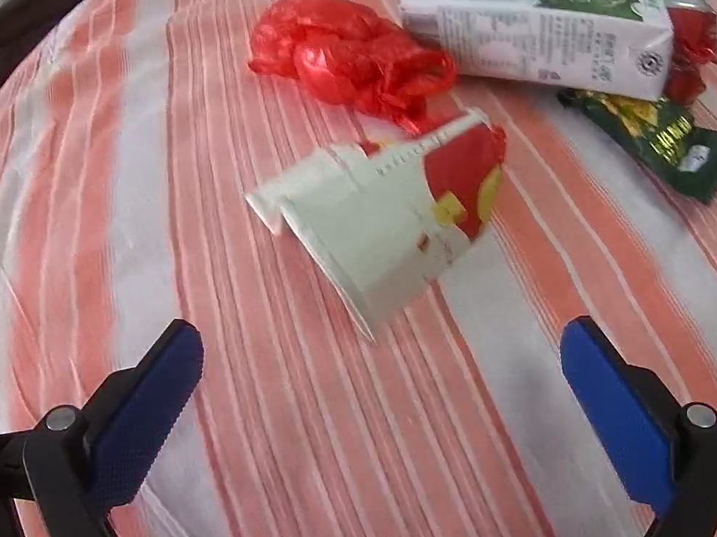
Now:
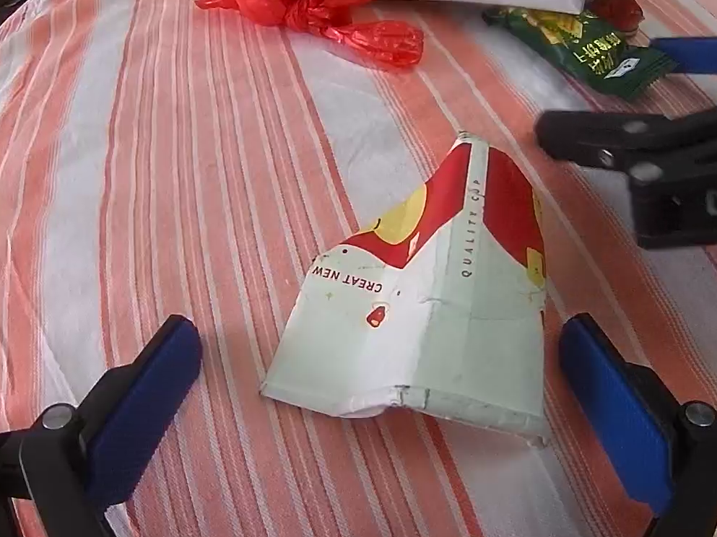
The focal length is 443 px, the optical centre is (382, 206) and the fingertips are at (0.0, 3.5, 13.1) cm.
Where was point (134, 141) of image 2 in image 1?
[205, 249]
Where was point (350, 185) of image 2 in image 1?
[451, 298]
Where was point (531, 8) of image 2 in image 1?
[609, 93]
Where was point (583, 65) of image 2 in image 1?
[658, 156]
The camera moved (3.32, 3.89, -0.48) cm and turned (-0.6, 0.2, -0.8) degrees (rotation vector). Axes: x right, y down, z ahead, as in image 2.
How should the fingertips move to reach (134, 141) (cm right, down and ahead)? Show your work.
In image 1: (205, 249)
Lens distortion: too large to triangulate
Estimated depth ≈ 15.3 cm
Right of the camera ≈ -9.7 cm
Down from the camera ≈ -2.5 cm
From the fingertips = (right, down, depth) - fingertips = (-9.7, -2.5, 15.3) - (0.0, 3.5, 13.1) = (-9.7, -6.0, 2.2) cm
Would the fingertips close on that exact spot? no
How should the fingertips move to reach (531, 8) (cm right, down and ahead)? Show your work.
In image 1: (609, 93)
Lens distortion: too large to triangulate
Estimated depth ≈ 18.0 cm
Right of the camera ≈ 6.8 cm
Down from the camera ≈ -9.0 cm
From the fingertips = (right, down, depth) - fingertips = (6.8, -9.0, 18.0) - (0.0, 3.5, 13.1) = (6.8, -12.5, 4.9) cm
Would the fingertips close on that exact spot? no
